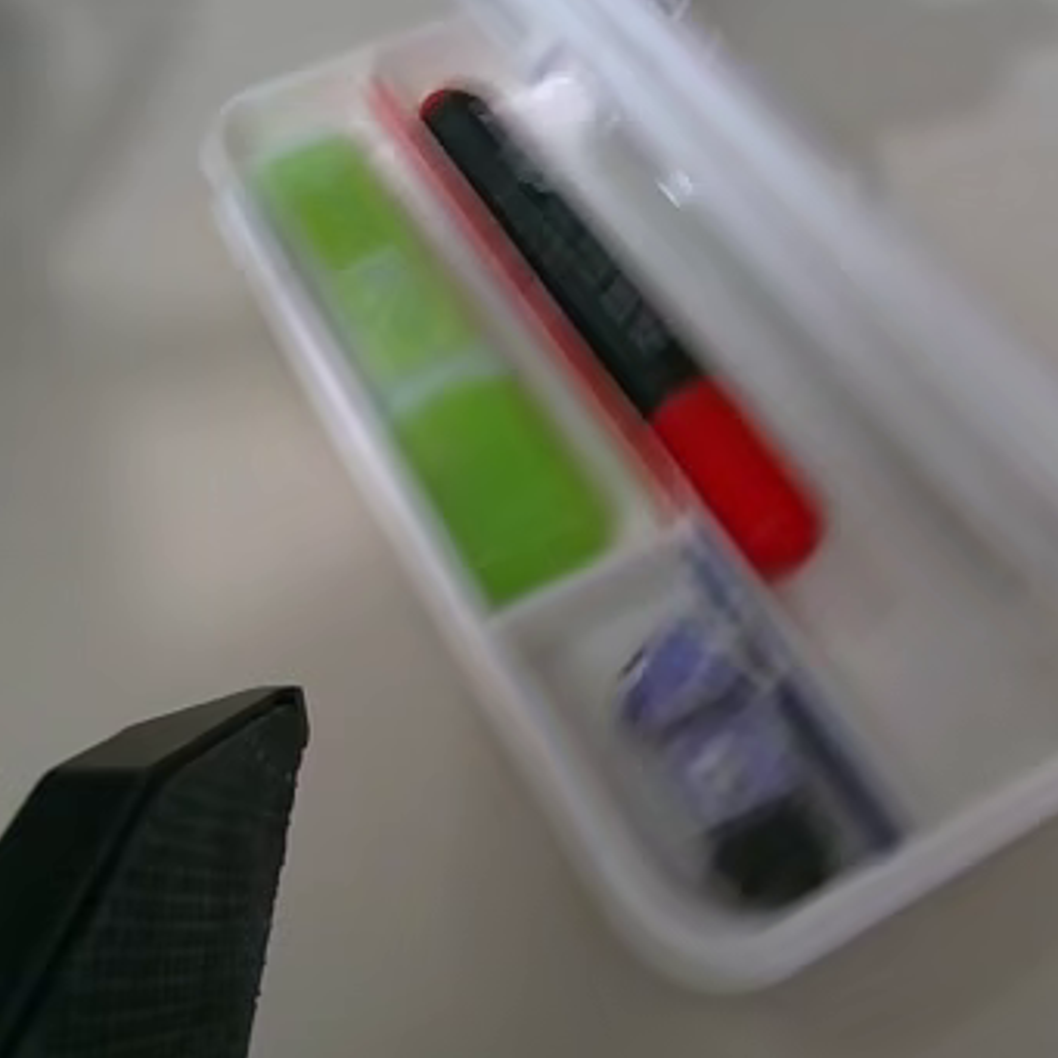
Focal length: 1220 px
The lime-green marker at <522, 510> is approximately 22 millimeters in width.
